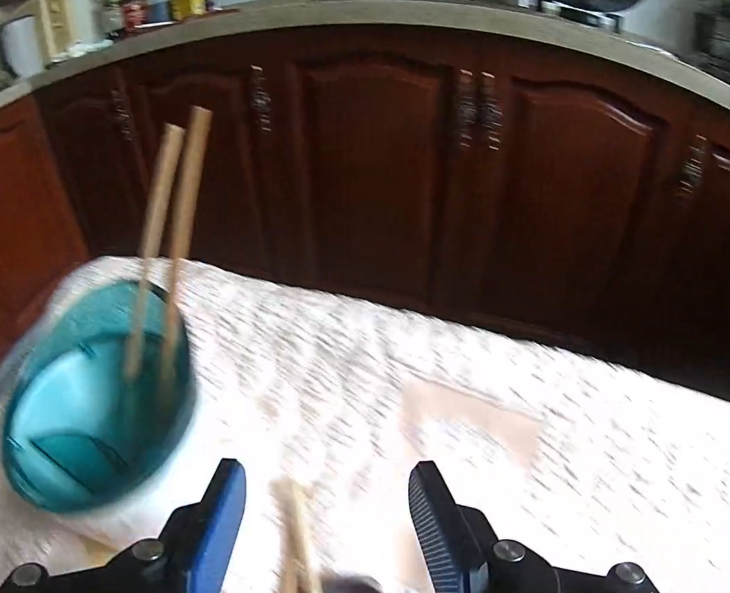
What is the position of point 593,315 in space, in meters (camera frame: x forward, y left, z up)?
(0.882, -0.527, -0.027)

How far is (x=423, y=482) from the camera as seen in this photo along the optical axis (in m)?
0.102

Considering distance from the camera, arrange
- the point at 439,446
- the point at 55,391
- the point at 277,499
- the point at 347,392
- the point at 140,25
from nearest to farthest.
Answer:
the point at 55,391 → the point at 277,499 → the point at 439,446 → the point at 347,392 → the point at 140,25

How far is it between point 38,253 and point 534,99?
1.370m

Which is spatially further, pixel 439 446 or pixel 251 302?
pixel 251 302

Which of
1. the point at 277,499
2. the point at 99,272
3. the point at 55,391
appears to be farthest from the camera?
the point at 99,272

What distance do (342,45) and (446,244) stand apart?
0.462 metres

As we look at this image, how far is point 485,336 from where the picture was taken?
29.2 centimetres

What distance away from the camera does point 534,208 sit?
788 millimetres

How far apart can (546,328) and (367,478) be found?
0.816 metres

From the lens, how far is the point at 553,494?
0.239 meters

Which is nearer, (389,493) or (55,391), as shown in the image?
(55,391)

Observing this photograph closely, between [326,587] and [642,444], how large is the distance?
0.235 metres

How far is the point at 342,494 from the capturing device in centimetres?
24.7

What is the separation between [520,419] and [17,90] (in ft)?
4.564

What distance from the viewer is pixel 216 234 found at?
3.502 ft

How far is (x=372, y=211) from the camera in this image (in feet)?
2.970

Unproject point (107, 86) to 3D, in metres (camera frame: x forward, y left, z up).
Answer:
(0.832, 0.617, 0.558)

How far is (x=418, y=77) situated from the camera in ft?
2.297

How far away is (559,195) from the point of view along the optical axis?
75.5 cm

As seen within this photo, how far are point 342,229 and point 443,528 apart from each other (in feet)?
2.953

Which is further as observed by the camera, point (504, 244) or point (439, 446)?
point (504, 244)

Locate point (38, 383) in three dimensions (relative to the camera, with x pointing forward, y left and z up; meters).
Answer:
(0.176, 0.175, -0.041)
